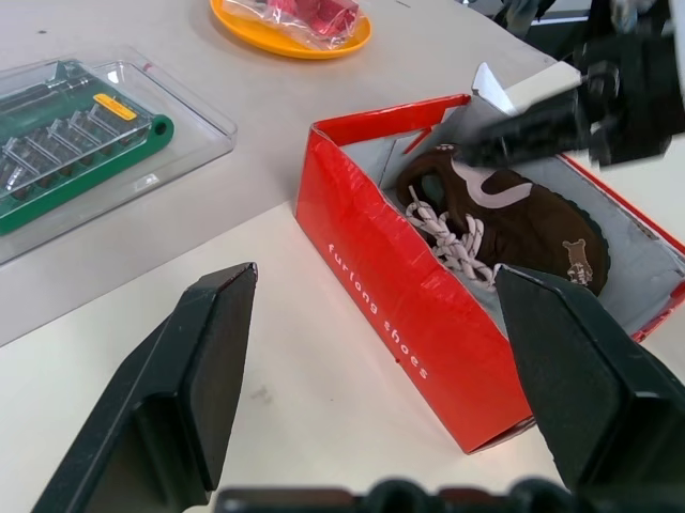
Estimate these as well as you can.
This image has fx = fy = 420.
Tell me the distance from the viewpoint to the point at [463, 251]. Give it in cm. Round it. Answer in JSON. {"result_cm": 28}
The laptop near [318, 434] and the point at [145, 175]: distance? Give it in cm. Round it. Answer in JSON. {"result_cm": null}
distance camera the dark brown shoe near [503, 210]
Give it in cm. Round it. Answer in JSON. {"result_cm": 28}
